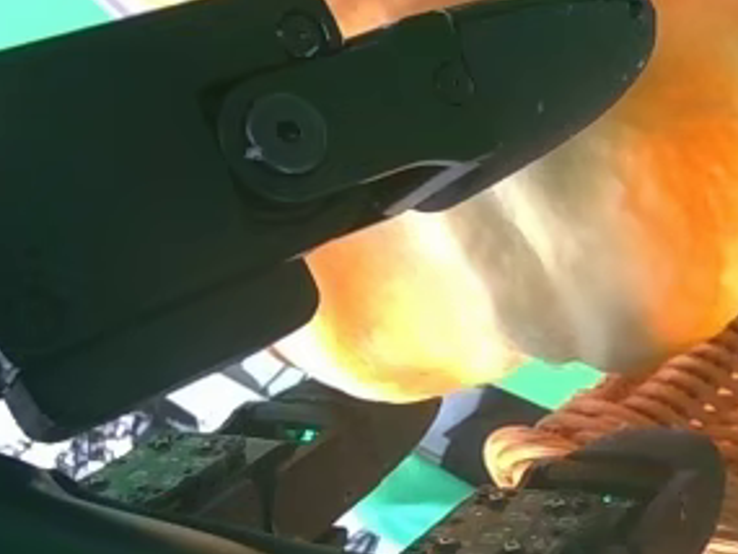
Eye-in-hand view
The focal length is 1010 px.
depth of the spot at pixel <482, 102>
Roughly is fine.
9 cm
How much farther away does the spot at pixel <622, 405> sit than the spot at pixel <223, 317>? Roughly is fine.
11 cm
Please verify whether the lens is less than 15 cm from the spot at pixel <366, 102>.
Yes
